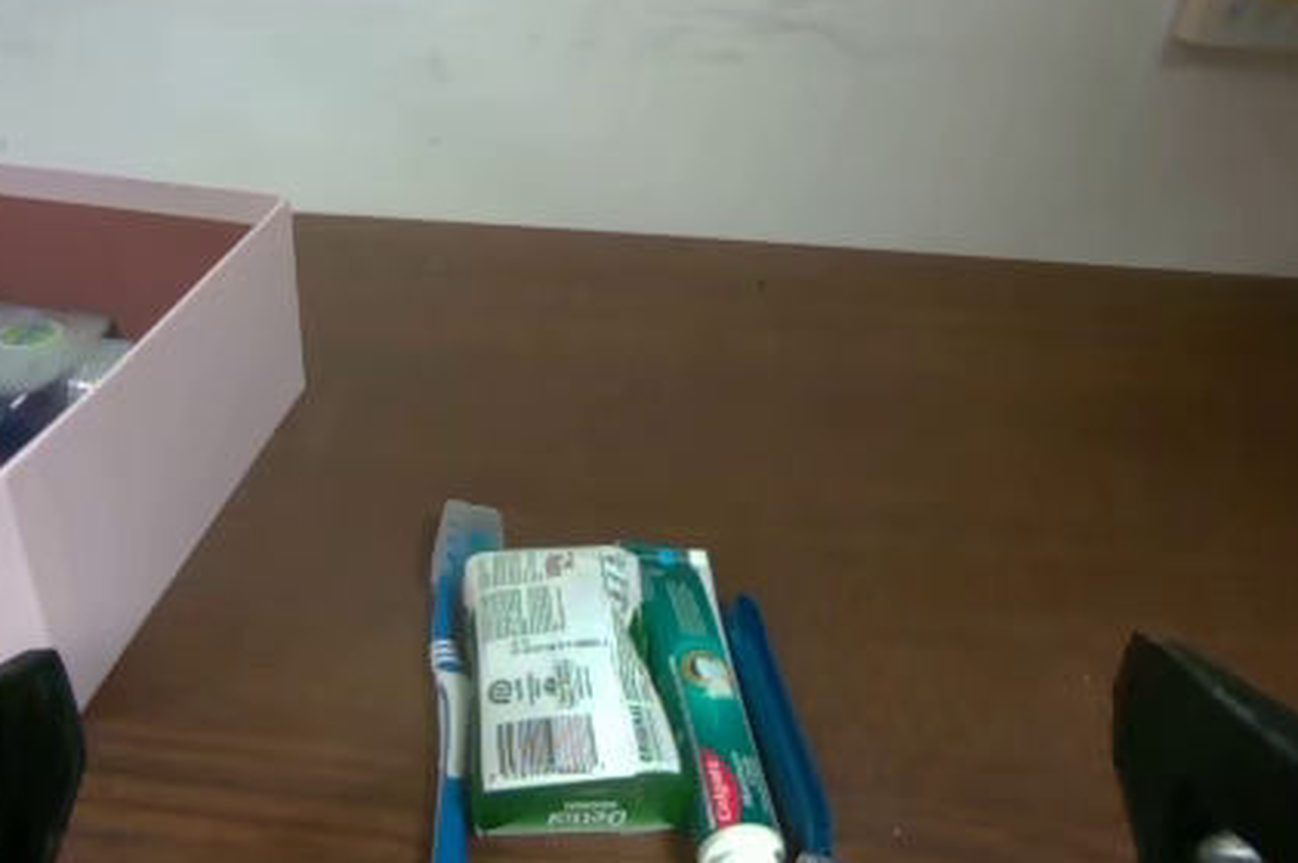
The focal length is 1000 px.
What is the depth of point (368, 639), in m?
0.32
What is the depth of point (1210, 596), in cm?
36.6
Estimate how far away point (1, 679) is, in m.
0.08
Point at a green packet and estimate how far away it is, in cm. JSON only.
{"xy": [575, 756], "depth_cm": 25.3}
